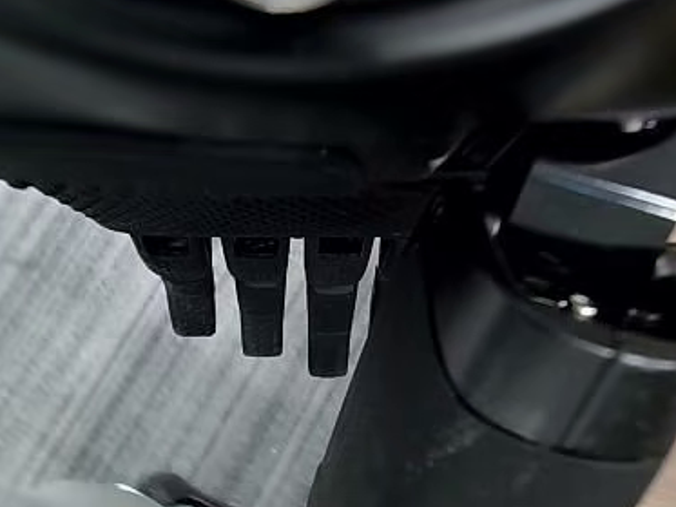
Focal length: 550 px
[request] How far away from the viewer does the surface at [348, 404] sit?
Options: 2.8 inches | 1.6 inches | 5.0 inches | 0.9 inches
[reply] 2.8 inches
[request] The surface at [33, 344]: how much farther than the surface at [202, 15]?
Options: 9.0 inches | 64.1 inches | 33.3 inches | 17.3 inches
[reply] 17.3 inches
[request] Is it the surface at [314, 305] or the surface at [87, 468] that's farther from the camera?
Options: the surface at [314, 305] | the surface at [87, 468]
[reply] the surface at [87, 468]
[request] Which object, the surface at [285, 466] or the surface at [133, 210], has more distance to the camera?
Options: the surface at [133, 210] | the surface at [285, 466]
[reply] the surface at [285, 466]
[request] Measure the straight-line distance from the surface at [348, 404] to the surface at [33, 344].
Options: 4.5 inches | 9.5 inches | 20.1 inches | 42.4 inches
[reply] 20.1 inches
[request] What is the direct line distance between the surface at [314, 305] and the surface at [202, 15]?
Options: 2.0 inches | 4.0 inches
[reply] 4.0 inches
